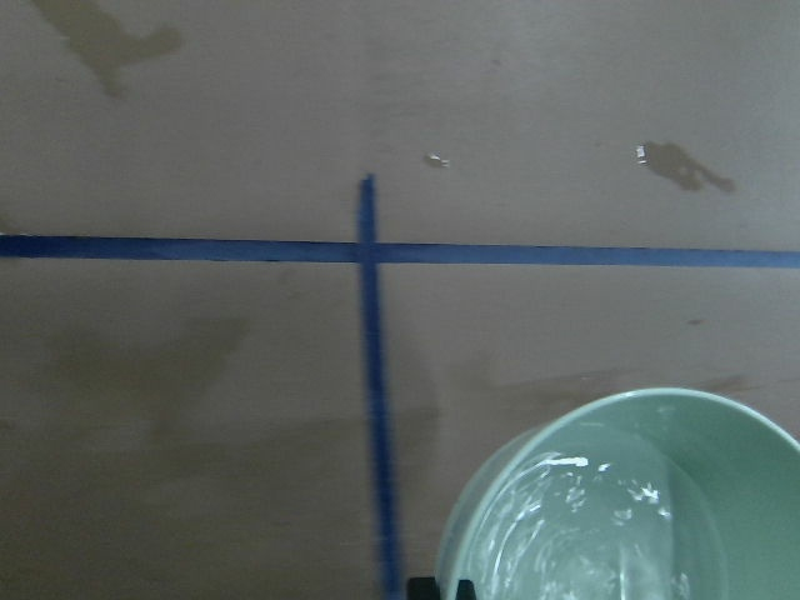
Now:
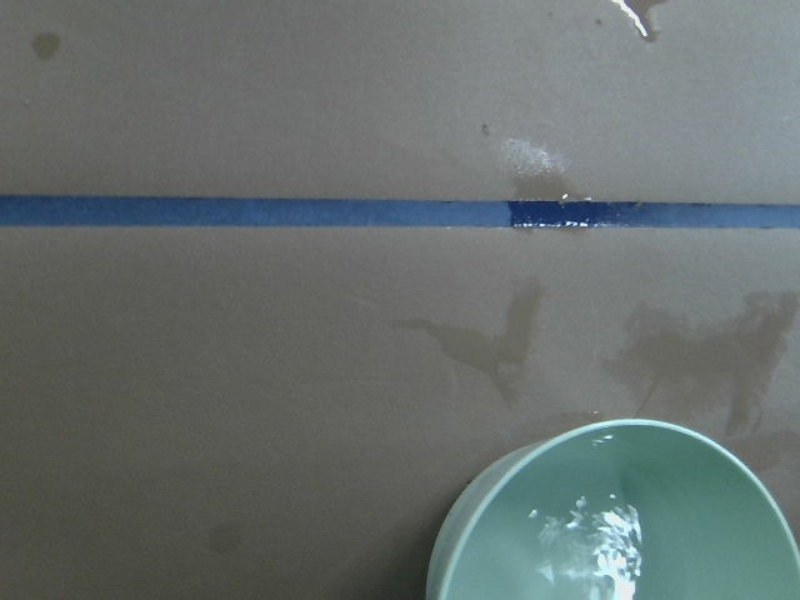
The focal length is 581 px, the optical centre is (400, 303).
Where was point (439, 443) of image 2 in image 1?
out of view
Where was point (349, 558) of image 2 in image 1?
out of view
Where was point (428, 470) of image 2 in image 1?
out of view
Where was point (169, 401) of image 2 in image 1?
out of view
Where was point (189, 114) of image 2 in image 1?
out of view
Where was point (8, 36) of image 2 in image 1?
out of view
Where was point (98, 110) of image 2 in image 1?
out of view
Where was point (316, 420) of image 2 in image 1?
out of view
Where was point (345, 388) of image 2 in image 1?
out of view
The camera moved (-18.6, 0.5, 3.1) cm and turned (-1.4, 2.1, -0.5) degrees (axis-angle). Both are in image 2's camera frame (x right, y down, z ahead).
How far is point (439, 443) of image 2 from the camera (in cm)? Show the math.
Match in image 1: out of view, so can't triangulate
Depth by eye ≈ 20.0 cm
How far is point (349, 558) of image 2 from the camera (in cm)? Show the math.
Match in image 1: out of view, so can't triangulate
Depth by eye ≈ 18.9 cm
